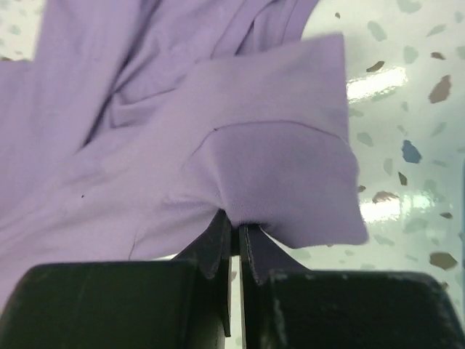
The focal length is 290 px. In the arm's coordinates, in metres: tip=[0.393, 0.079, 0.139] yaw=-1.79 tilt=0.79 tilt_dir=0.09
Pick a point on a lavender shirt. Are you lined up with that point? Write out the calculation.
Lavender shirt: pixel (145, 145)
Going straight down, the gripper lands at: (276, 180)
Offset right in the picture ≈ -0.124 m
Offset up in the picture ≈ 0.033 m
Picture right, in the arm's axes = (cos(yaw), sin(yaw)) = (cos(-1.79), sin(-1.79)) = (-0.217, -0.976)
Picture up, in the arm's axes = (-sin(yaw), cos(yaw)) = (0.976, -0.217)
Move = offset right * picture right + offset up * picture up = -0.124 * (-0.217, -0.976) + 0.033 * (0.976, -0.217) = (0.059, 0.114) m
New position = tip + move = (0.393, 0.079) + (0.059, 0.114) = (0.452, 0.193) m
Distance to move = sqrt(0.059^2 + 0.114^2) = 0.128 m
Lined up (within 0.02 m)? 0.128 >= 0.02, so no
